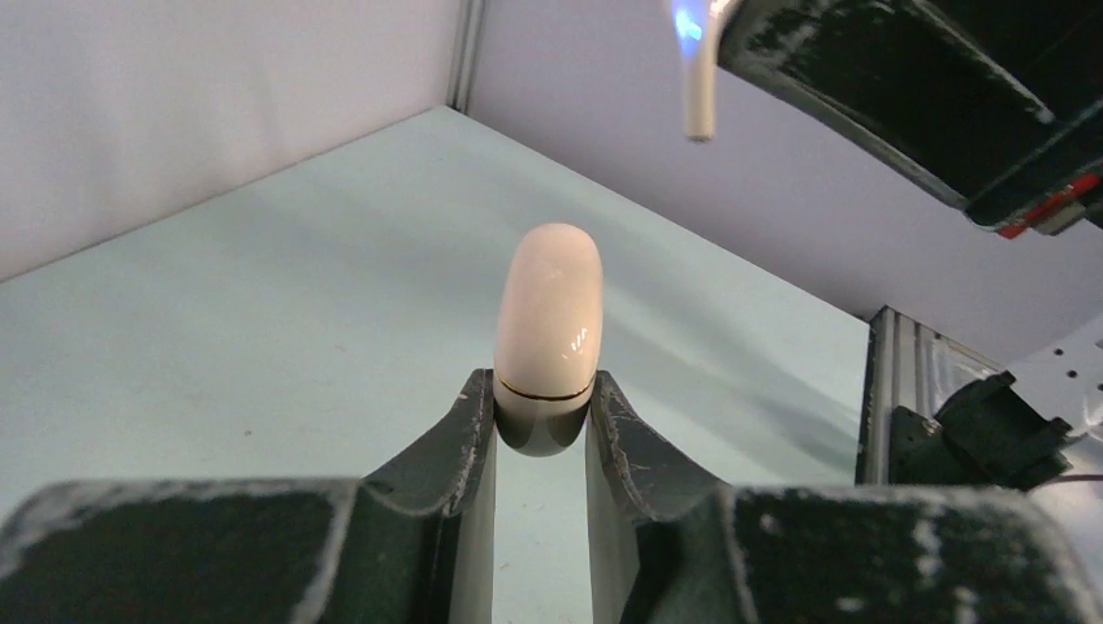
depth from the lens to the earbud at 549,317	114 millimeters
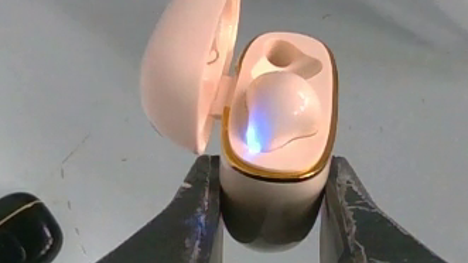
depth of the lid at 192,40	120 millimeters
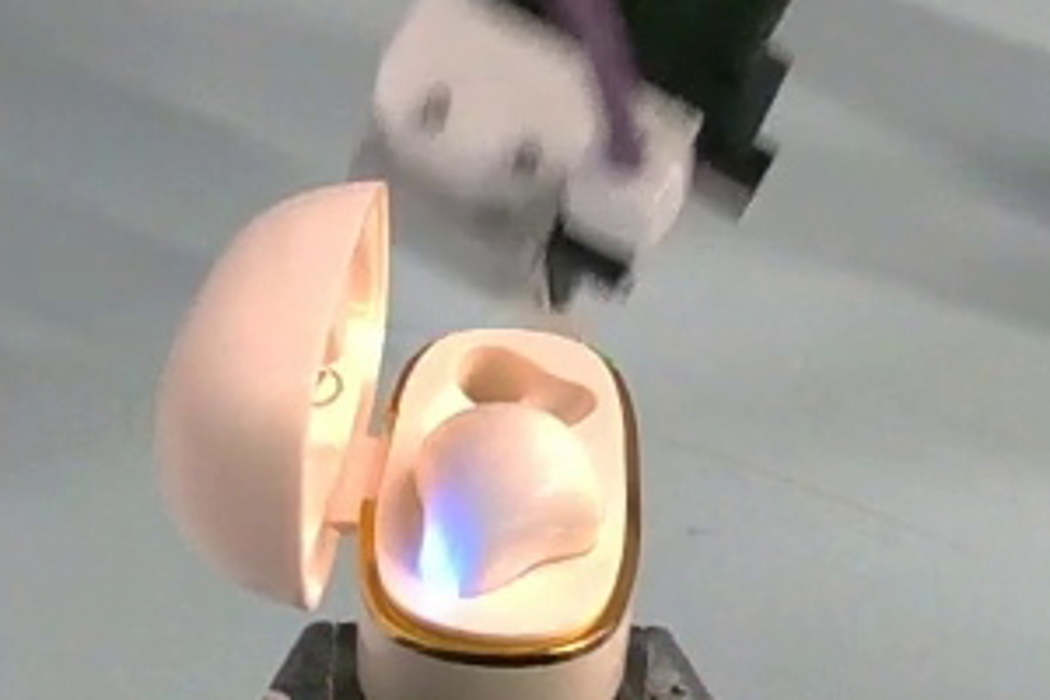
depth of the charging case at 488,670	114 millimeters
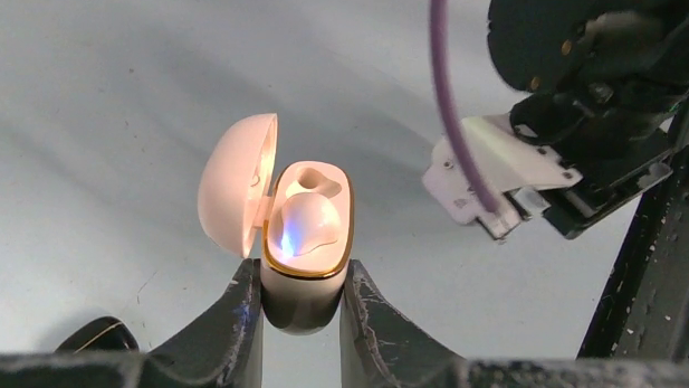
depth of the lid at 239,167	120 millimeters
